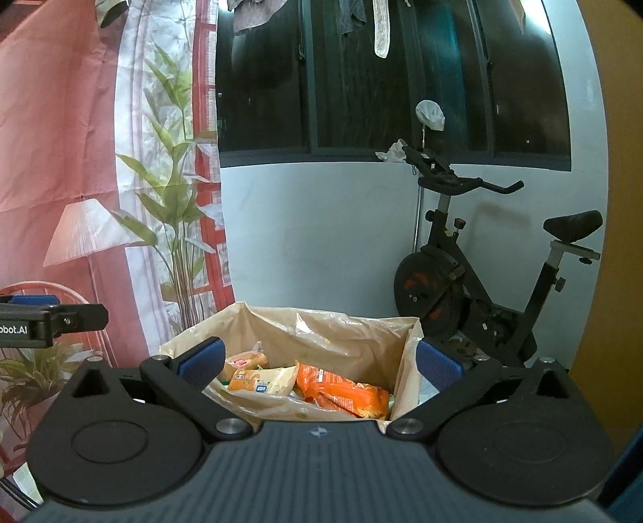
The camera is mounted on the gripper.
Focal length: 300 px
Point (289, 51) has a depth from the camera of 125 cm.
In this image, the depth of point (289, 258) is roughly 134 cm.
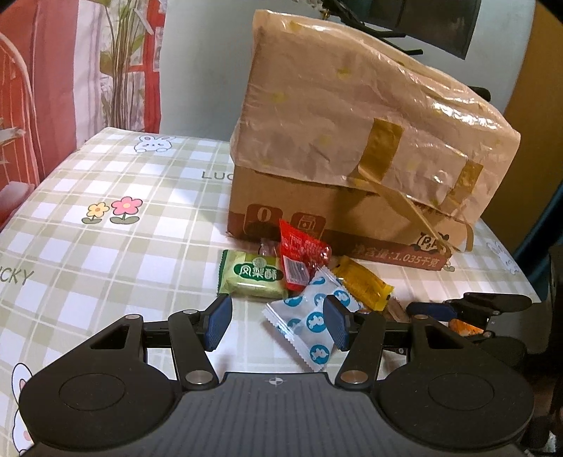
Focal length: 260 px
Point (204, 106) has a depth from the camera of 111 cm.
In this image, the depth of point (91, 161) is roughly 34 cm.
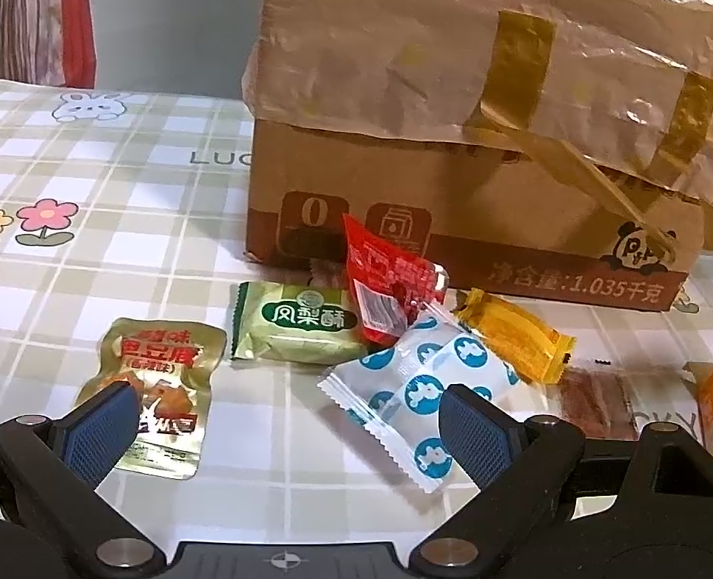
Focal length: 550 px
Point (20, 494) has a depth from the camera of 7 cm.
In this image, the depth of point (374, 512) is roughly 20 cm.
